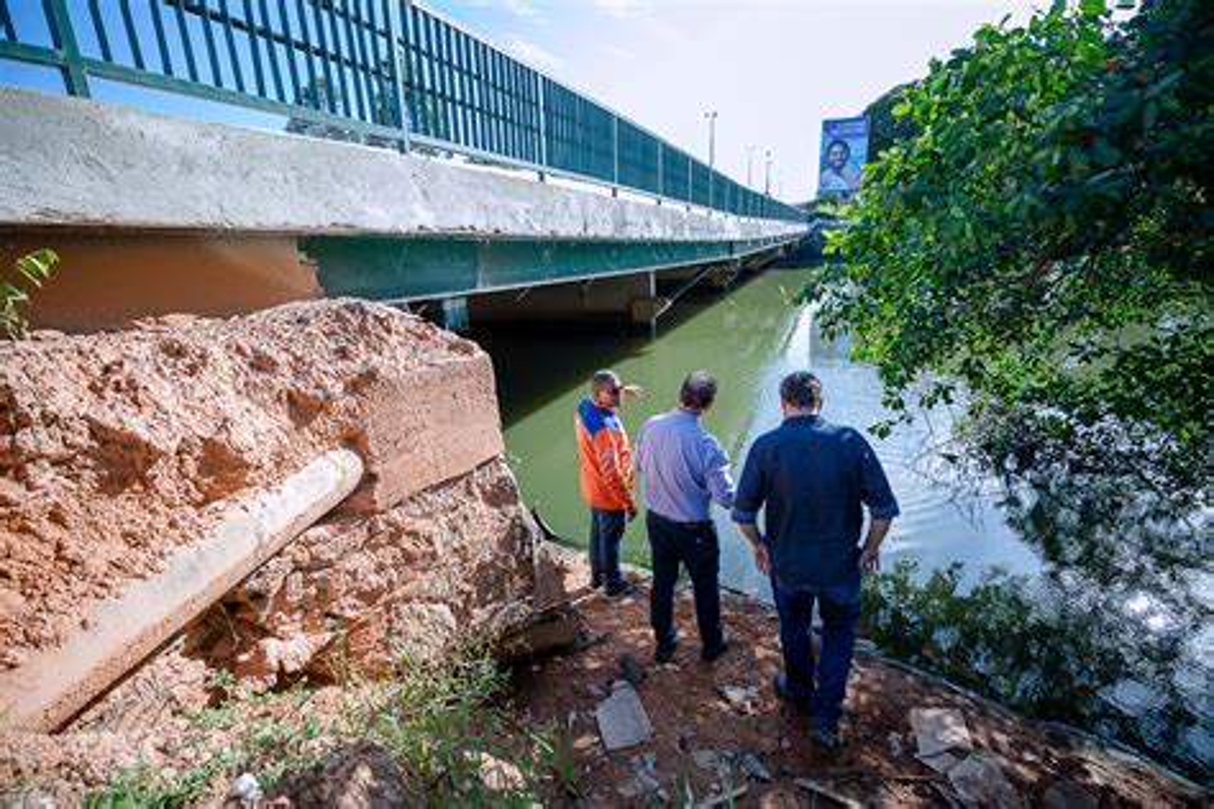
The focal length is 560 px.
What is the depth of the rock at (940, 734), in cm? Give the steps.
Edge pixels: (911, 733), (971, 733)
True span ≈ 28.0 cm
Apparent span = 971 - 911 = 60 px
Depth = focal length · true span / apparent span = 560 · 28.0 / 60 = 261.3 cm
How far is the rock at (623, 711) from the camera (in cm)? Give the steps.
Edge pixels: (613, 684), (637, 744)
True span ≈ 30.1 cm
Apparent span = √((637 - 613)² + (744 - 684)²) = 65 px
Depth = focal length · true span / apparent span = 560 · 30.1 / 65 = 259.3 cm
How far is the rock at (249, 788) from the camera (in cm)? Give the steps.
Edge pixels: (230, 791), (264, 791)
True span ≈ 7.8 cm
Apparent span = 264 - 230 = 34 px
Depth = focal length · true span / apparent span = 560 · 7.8 / 34 = 128.5 cm
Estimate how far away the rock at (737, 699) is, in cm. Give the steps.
Edge pixels: (722, 696), (758, 696)
True span ≈ 18.4 cm
Apparent span = 758 - 722 = 36 px
Depth = focal length · true span / apparent span = 560 · 18.4 / 36 = 286.2 cm
